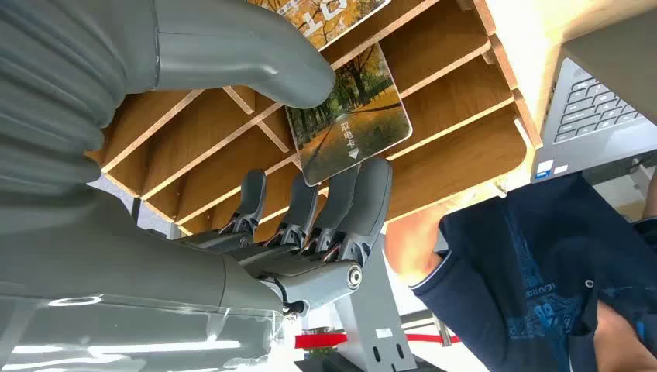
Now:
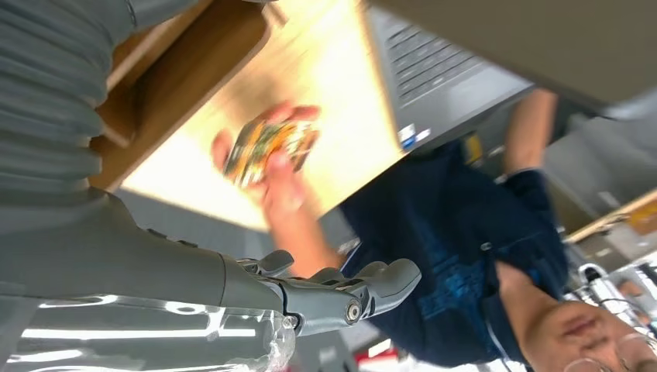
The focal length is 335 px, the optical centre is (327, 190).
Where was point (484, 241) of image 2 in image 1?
[588, 278]
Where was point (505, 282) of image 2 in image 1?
[601, 324]
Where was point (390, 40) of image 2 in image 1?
[574, 86]
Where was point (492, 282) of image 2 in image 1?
[587, 321]
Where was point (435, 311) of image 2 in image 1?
[522, 335]
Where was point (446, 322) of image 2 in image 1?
[529, 348]
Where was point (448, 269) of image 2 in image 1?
[541, 296]
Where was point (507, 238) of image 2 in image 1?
[616, 280]
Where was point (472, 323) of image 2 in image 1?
[556, 356]
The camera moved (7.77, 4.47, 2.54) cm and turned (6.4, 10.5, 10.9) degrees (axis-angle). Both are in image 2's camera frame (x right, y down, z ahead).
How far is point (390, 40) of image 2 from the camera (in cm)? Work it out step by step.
Same point in image 1: (574, 86)
Lens distortion: small
With the camera's turn undone = (574, 86) rotated by (-6.4, -10.5, -10.9) degrees = (467, 101)
Shift in x = 467 - 390 = 77 px
Pixels from centre = 467 - 327 = 140 px
Depth = (focal length * move right - pixels from centre * move ahead) / shift = (335 * 7.77 - 140 * 2.54) / 77 = (2602.95 - 355.6) / 77 = 2247.35 / 77 = 29.2 cm
